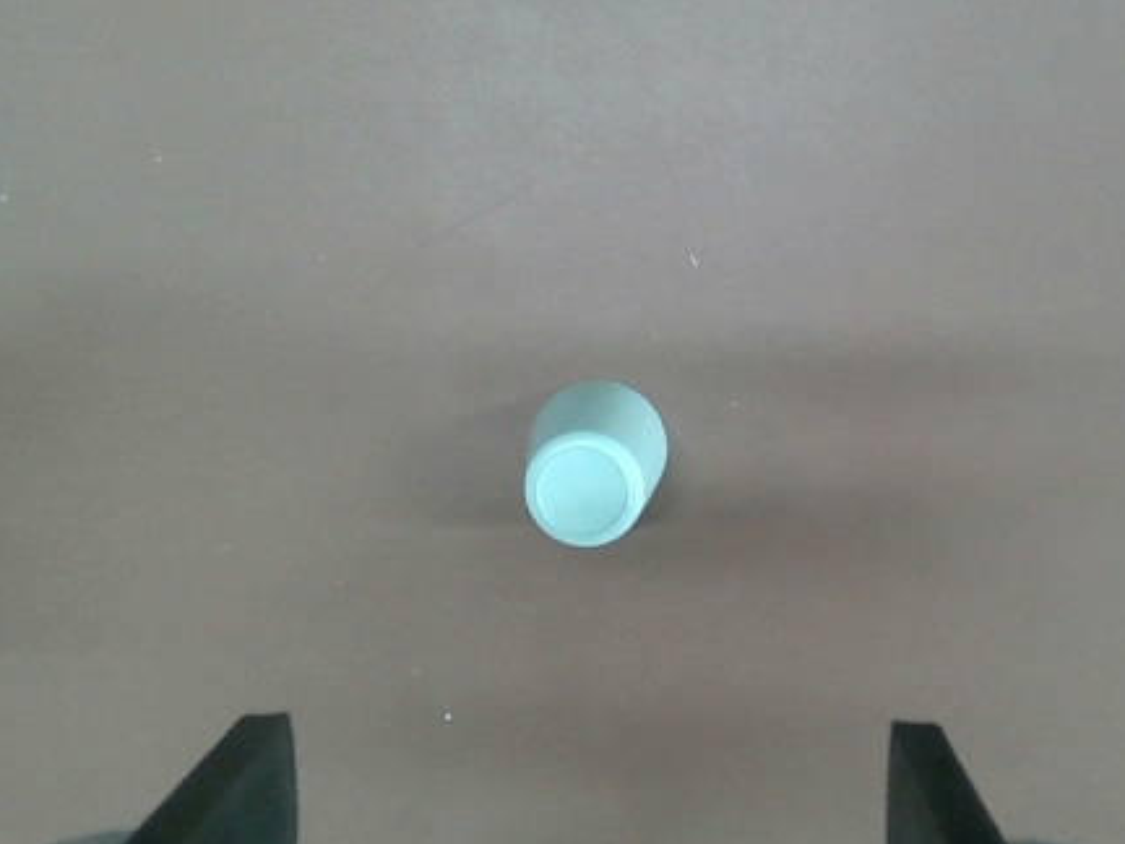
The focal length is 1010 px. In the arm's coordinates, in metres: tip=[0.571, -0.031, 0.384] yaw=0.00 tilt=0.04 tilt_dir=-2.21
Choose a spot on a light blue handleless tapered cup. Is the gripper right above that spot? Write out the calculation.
Light blue handleless tapered cup: at (600, 436)
Where the gripper would land: (659, 380)
Offset right in the image ~ -0.025 m
Offset up in the image ~ -0.013 m
Image right, in the arm's axes = (cos(yaw), sin(yaw)) = (cos(0.00), sin(0.00)) = (1.000, 0.000)
Image up, in the arm's axes = (-sin(yaw), cos(yaw)) = (0.000, 1.000)
Move = offset right * image right + offset up * image up = -0.025 * (1.000, 0.000) + (-0.013) * (0.000, 1.000) = (-0.025, -0.013) m
Target = tip + move = (0.571, -0.031) + (-0.025, -0.013) = (0.546, -0.044) m
Length of the move = sqrt((-0.025)**2 + (-0.013)**2) = 0.028 m
Lined up (within 0.02 m)? 0.028 >= 0.02, so no
